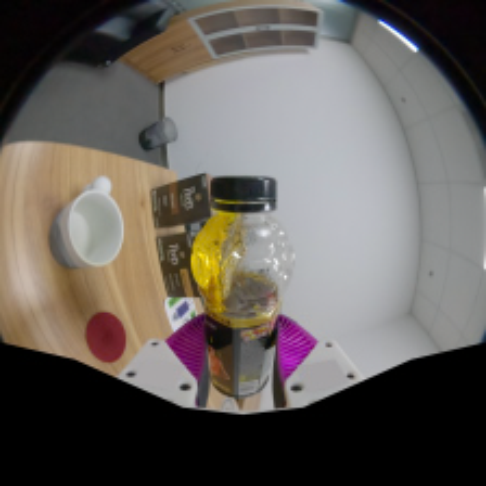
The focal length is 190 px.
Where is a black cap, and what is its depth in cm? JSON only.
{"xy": [241, 194], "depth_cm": 9.0}
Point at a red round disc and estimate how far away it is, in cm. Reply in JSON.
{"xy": [107, 333], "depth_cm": 21.7}
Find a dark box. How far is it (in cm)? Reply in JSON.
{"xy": [183, 207], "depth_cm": 39.2}
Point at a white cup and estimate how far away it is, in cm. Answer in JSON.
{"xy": [90, 224], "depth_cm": 20.1}
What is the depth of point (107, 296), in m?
0.24
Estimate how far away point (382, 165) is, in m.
1.31
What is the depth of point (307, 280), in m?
1.62
